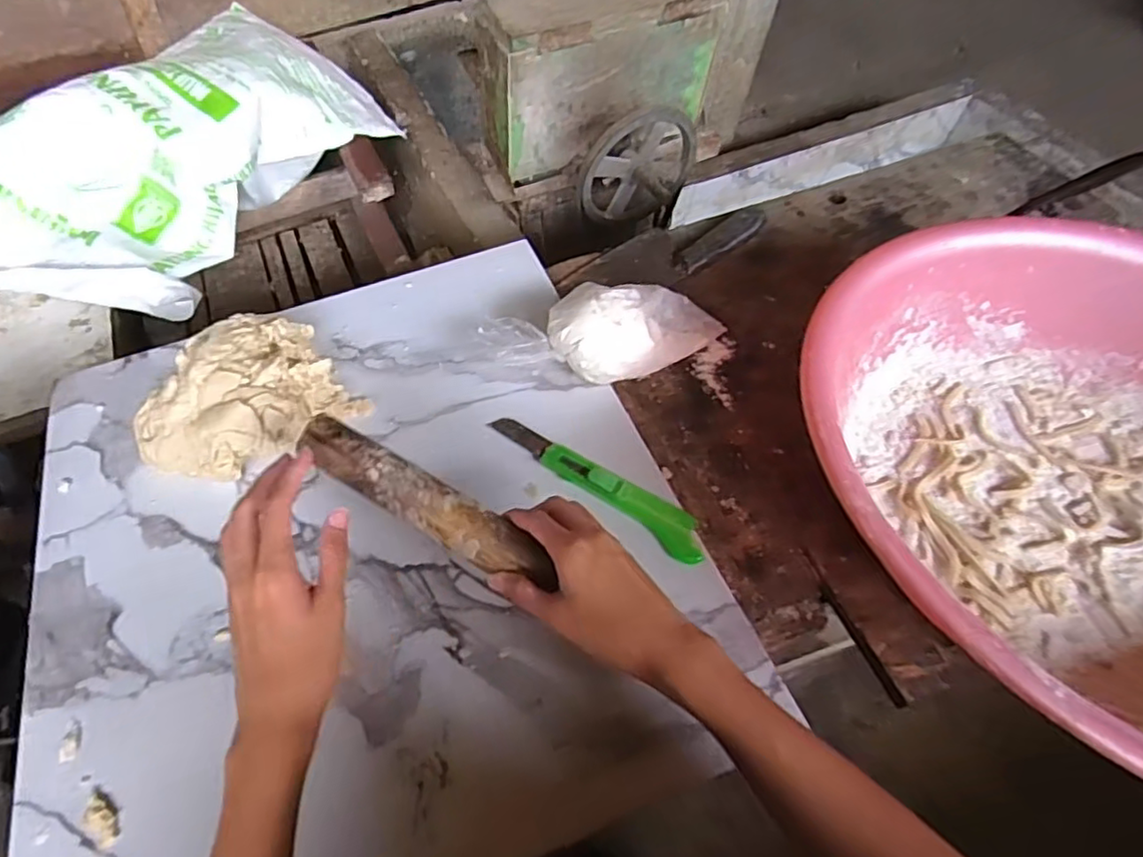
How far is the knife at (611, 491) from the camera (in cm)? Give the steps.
Edges: (505, 419), (704, 560)
Physical size across the line of sight ≈ 19.8 cm
Size in pixels = √((704 - 505)² + (560 - 419)²) = 244 px
Focal length ≈ 640 px
Depth = focal length · physical size / size in pixels = 640 · 19.8 / 244 = 51.9 cm
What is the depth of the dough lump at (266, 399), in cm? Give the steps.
Edges: (139, 456), (329, 358)
Physical size across the line of sight ≈ 18.4 cm
Size in pixels = √((329 - 139)² + (456 - 358)²) = 214 px
Depth = focal length · physical size / size in pixels = 640 · 18.4 / 214 = 55.0 cm
